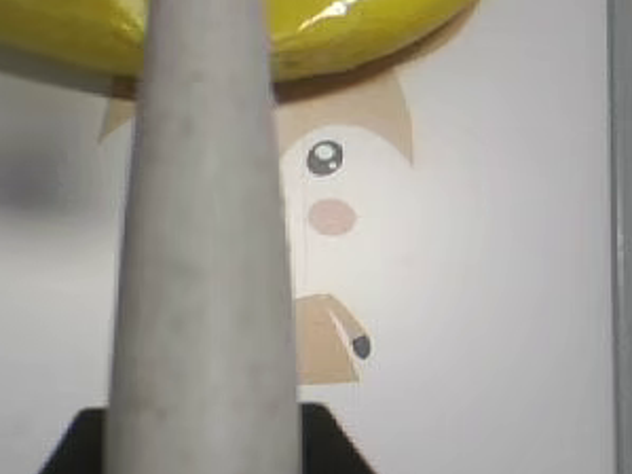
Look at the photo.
- point (x=53, y=100) depth beyond point (x=172, y=390) (millimetres): 192
- point (x=94, y=381) depth (millimetres): 269
- point (x=28, y=381) camera range (millimetres): 266
